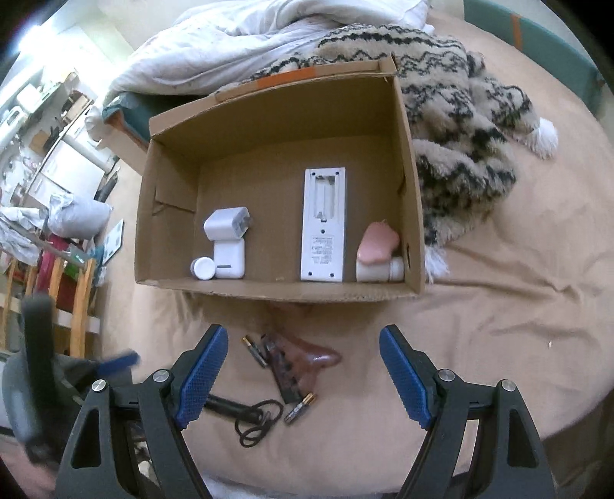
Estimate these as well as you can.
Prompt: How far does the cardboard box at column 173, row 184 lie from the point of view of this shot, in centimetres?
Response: 26.6

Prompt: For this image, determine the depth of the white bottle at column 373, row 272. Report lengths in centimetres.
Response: 22.1

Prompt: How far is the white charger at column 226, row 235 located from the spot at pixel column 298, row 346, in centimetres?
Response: 14.7

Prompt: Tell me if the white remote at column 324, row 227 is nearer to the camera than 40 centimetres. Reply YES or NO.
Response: YES

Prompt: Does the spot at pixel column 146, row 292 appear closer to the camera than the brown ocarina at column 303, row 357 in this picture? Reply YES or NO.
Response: NO

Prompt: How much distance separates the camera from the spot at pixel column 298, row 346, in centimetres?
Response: 23.6

